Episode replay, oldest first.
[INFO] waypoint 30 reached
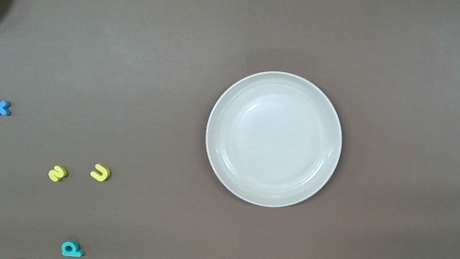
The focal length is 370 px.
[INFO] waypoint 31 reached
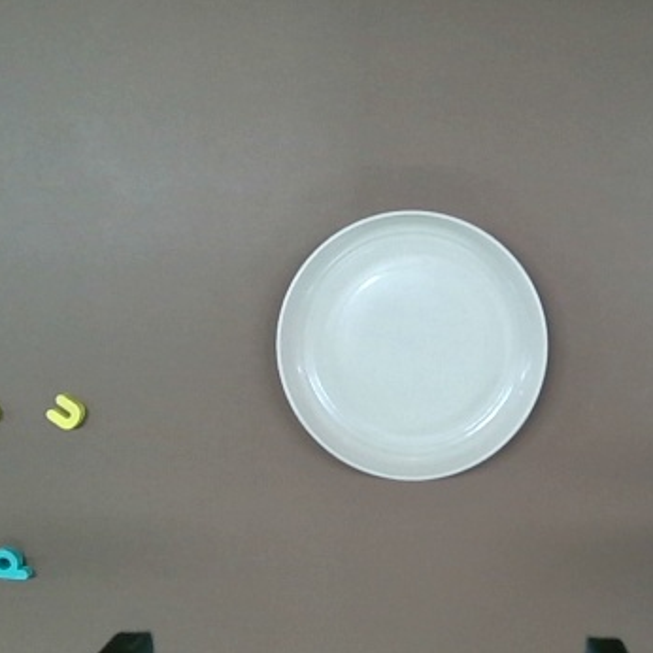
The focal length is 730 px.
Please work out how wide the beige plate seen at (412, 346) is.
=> 20.0 cm
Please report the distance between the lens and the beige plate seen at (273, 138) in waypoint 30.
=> 55.3 cm
